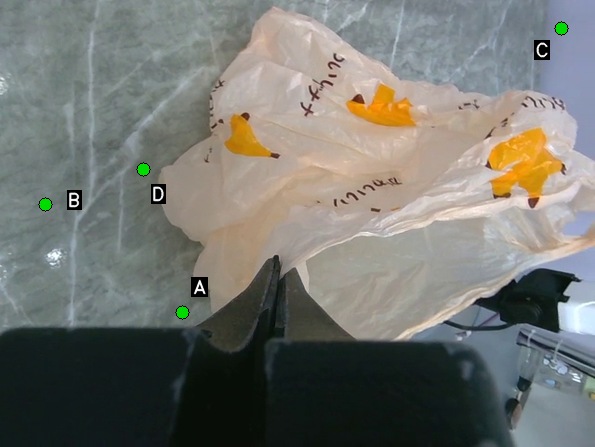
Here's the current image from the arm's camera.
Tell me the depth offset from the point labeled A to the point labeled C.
13.2 inches

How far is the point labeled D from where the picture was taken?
10.8 inches

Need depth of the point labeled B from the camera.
9.4 inches

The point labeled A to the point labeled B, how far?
5.4 inches

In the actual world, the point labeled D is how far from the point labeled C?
30.3 inches

